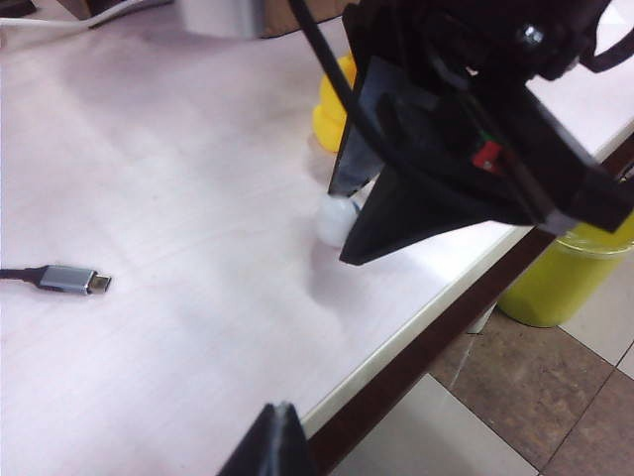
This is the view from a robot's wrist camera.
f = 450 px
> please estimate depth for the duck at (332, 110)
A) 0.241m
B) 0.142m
A
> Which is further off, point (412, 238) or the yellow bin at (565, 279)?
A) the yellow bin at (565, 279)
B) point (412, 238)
A
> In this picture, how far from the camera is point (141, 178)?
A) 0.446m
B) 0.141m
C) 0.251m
C
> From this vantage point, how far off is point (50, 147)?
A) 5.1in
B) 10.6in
B
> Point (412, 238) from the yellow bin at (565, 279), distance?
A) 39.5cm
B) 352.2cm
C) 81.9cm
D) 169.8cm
C
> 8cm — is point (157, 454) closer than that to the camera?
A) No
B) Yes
A
